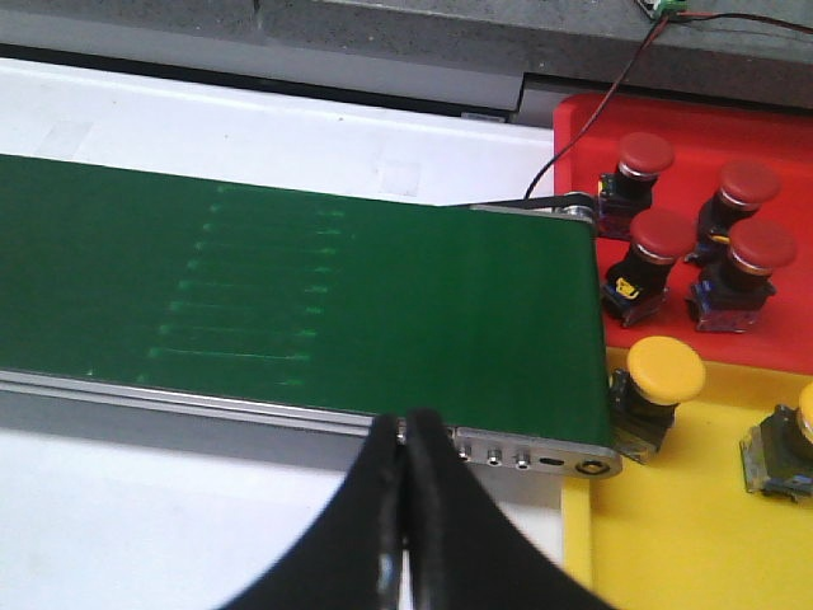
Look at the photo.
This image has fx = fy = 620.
The way the red button at column 662, row 231 must go, vertically in the frame, to land at the yellow tray at column 667, row 534 is down.
Pushing the yellow button at column 667, row 371 to the red tray at column 706, row 136 moves it, in depth from the camera, farther
the depth move for the red tray at column 706, row 136 to reach the yellow tray at column 667, row 534, relative to the camera, is closer
